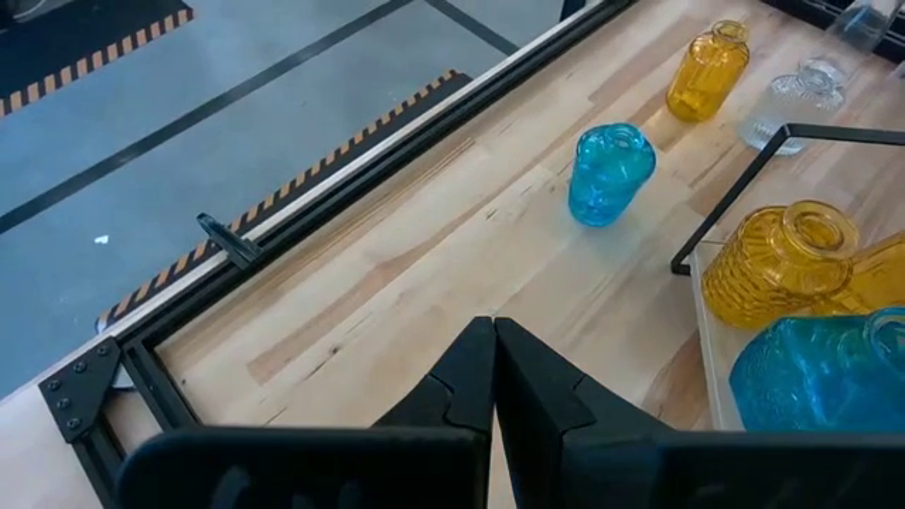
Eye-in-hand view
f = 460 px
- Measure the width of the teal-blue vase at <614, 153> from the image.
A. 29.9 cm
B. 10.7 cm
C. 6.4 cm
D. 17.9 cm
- C
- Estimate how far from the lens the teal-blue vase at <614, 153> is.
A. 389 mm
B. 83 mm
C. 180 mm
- A
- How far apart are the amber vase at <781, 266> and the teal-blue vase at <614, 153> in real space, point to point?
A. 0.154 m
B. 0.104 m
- A
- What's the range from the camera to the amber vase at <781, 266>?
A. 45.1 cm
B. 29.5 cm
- B
